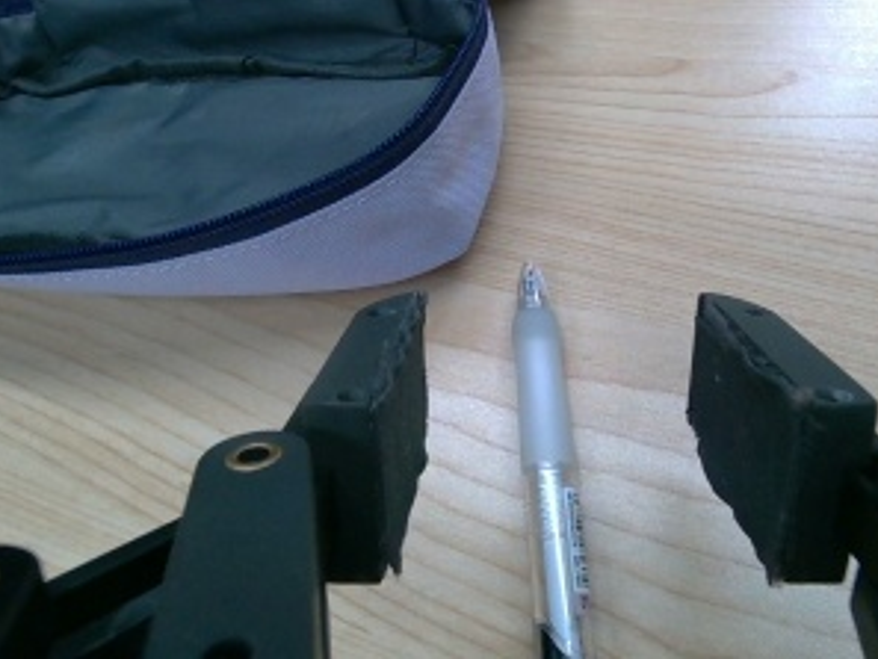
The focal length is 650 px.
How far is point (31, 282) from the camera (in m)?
0.156
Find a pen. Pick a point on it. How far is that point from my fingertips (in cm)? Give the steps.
Where the fingertips would meet: at (558, 341), depth ≈ 11.2 cm
Pen: at (545, 438), depth ≈ 14.4 cm
Forward = object depth − fingertip depth = 14.4 − 11.2 = 3.2 cm
Right of the fingertips ≈ 0.0 cm
Down from the fingertips ≈ 2.4 cm
Distance = √(forward² + right² + down²) = √(3.2² + 0.0² + 2.4²) = 4.0 cm
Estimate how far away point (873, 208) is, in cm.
16.4
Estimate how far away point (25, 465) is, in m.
0.170
